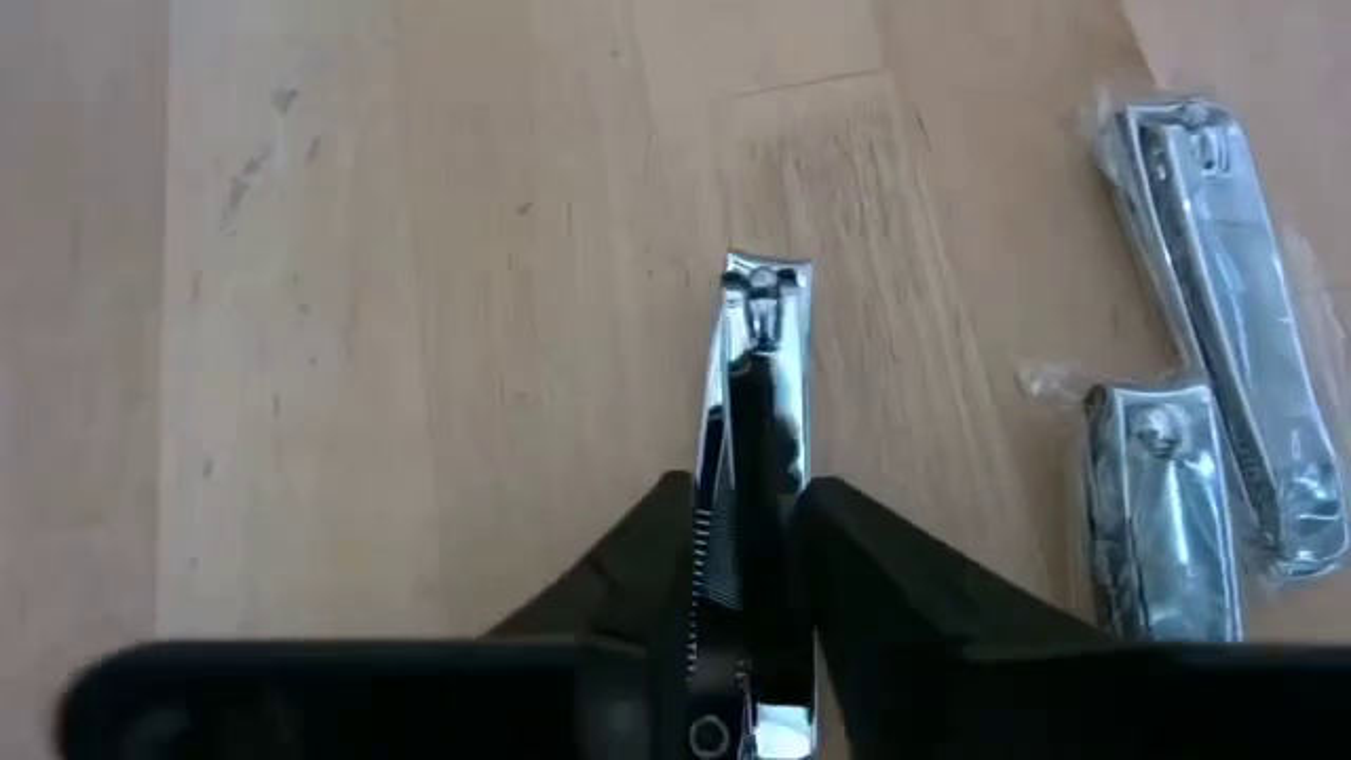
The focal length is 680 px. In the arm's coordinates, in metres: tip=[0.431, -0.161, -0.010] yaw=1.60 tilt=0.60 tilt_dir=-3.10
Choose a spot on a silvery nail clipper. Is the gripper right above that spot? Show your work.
Silvery nail clipper: at (754, 402)
Going straight down, the gripper lands at: (744, 498)
Gap right in the image ≈ 0.000 m
Gap up in the image ≈ 0.012 m
Image right, in the arm's axes = (cos(yaw), sin(yaw)) = (cos(1.60), sin(1.60)) = (-0.029, 1.000)
Image up, in the arm's axes = (-sin(yaw), cos(yaw)) = (-1.000, -0.029)
Move = gap right · image right + gap up · image up = 0.000 · (-0.029, 1.000) + 0.012 · (-1.000, -0.029) = (-0.012, 0.000) m
Target = tip + move = (0.431, -0.161) + (-0.012, 0.000) = (0.419, -0.161) m
Length of the move = √((-0.012)² + 0.000²) = 0.012 m
Lined up (within 0.02 m)? 0.012 < 0.02, so yes
